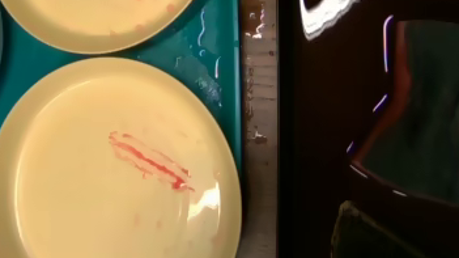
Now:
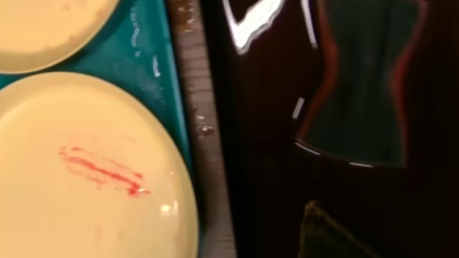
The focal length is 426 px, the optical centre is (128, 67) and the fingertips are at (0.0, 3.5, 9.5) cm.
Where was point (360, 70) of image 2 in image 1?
[434, 102]
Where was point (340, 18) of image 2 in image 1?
[420, 48]
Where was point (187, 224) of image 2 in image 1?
[228, 226]
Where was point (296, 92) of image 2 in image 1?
[360, 113]
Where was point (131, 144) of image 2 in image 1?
[182, 139]
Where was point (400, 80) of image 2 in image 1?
out of view
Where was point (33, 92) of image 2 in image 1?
[93, 74]
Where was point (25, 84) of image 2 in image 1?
[86, 65]
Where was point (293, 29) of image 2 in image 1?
[368, 50]
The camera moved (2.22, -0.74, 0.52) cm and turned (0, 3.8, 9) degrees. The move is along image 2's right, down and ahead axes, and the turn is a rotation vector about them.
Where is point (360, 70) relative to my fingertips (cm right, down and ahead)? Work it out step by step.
Match in image 1: (434, 102)
Lens distortion: small
Corrected for the turn = (434, 102) rotated by (0, -3.8, -9) degrees = (395, 56)
Shift in x = 395 − 360 = 35 px
Pixels from centre = 395 − 128 = 267 px
Depth = (focal length × move right − pixels from centre × move ahead) / shift = (426 × 2.22 − 267 × 0.52) / 35 = (945.72 − 138.84) / 35 = 806.88 / 35 = 23.1 cm
Right of the camera = (x − centre x) × depth / focal length = (360 − 128) × 23.1 / 426 = 12.6 cm
Down from the camera = (y − centre y) × depth / focal length = (70 − 67) × 23.1 / 426 = 0.2 cm
From the fingertips = (right, down, depth) − fingertips = (12.6, 0.2, 23.1) − (0.0, 3.5, 9.5) = (12.6, -3.3, 13.6) cm
Is that point where the fingertips would close? no
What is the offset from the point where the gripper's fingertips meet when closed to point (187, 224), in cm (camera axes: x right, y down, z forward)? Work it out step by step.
Match in image 1: (228, 226)
Lens distortion: small
Corrected for the turn = (228, 226) rotated by (0, -3.8, -9) degrees = (222, 208)
Shift in x = 222 − 187 = 35 px
Pixels from centre = 222 − 128 = 94 px
Depth = (focal length × move right − pixels from centre × move ahead) / shift = (426 × 2.22 − 94 × 0.52) / 35 = (945.72 − 48.88) / 35 = 896.84 / 35 = 25.6 cm
Right of the camera = (x − centre x) × depth / focal length = (187 − 128) × 25.6 / 426 = 3.5 cm
Down from the camera = (y − centre y) × depth / focal length = (224 − 67) × 25.6 / 426 = 9.4 cm
From the fingertips = (right, down, depth) − fingertips = (3.5, 9.4, 25.6) − (0.0, 3.5, 9.5) = (3.5, 5.9, 16.1) cm
Is that point where the fingertips would close? no
